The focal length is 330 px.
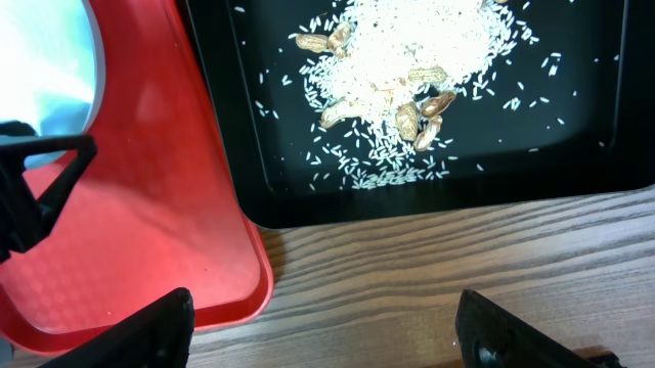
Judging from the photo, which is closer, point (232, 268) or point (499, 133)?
point (499, 133)

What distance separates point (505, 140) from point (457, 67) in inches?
2.41

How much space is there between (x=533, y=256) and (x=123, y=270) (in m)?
0.352

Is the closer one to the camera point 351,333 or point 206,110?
point 206,110

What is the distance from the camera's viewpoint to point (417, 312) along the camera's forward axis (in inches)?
11.13

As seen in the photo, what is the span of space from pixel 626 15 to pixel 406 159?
156 mm

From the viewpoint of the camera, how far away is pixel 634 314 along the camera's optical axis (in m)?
0.261

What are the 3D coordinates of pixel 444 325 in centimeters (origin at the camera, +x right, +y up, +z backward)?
(10.3, -12.2, -28.4)

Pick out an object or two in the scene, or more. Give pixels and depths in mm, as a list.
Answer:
- black tray (265, 194): 255 mm

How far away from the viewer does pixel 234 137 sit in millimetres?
226

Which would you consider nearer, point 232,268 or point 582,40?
point 582,40

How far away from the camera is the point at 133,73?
0.810 ft

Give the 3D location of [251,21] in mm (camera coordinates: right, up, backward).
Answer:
(-50, 111, -227)

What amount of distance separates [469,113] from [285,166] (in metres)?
0.137

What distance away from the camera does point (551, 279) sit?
10.24 inches

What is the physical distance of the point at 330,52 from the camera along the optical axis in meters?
0.226

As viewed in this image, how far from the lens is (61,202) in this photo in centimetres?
21.7

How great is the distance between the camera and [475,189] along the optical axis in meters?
0.233
